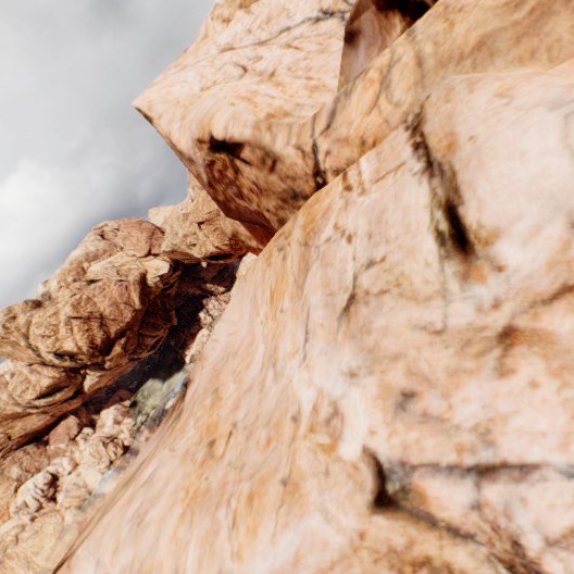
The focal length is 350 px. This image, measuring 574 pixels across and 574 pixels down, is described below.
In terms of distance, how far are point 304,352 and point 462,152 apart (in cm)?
409

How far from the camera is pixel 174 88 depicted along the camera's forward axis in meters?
14.0

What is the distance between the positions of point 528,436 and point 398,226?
124 inches

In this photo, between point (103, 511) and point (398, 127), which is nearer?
point (398, 127)

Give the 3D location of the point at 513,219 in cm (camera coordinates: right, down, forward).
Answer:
(261, -79, 393)

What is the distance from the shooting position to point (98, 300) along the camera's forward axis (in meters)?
75.9

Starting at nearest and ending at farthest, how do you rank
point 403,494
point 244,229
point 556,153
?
point 556,153
point 403,494
point 244,229

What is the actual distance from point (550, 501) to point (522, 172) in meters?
3.81

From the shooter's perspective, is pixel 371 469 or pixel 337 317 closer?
pixel 371 469

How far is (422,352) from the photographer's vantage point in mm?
4697

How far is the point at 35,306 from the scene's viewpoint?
256 feet

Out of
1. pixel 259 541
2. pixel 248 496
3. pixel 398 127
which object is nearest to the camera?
pixel 259 541

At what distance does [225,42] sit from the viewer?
53.1ft

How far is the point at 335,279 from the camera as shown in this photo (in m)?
6.34

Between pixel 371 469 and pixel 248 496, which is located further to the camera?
pixel 248 496

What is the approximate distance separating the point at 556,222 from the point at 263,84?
1142 centimetres

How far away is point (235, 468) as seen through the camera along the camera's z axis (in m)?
6.29

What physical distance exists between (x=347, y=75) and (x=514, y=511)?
10.1 meters

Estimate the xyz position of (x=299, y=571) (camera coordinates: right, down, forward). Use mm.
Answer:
(174, 3853, 4816)

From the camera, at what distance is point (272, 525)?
202 inches

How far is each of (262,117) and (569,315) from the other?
28.1 feet

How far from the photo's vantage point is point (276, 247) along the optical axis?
376 inches

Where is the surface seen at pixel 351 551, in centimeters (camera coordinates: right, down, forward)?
(87, 352, 471)
